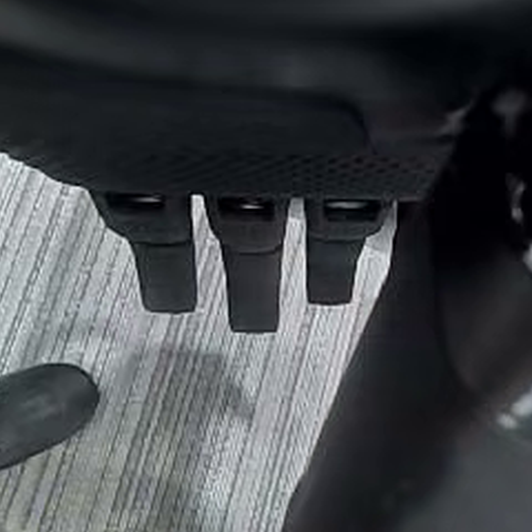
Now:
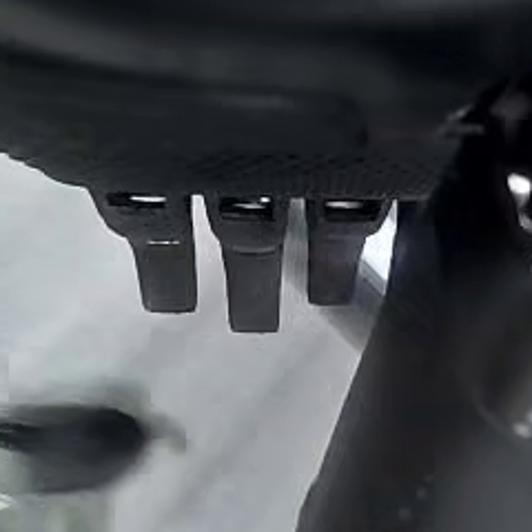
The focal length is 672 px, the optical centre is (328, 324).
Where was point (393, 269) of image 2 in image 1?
on the gripper
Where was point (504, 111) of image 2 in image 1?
on the gripper
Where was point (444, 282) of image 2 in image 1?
on the gripper
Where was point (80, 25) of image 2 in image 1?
on the gripper
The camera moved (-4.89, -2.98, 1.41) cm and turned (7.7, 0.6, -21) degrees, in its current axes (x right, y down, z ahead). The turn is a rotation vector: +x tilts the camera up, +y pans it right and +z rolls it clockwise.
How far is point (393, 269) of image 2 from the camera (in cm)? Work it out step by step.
In image 1: it moves with the camera, so can't triangulate
Depth ≈ 7.7 cm
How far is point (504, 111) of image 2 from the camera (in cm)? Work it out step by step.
In image 1: it moves with the camera, so can't triangulate
Depth ≈ 6.2 cm
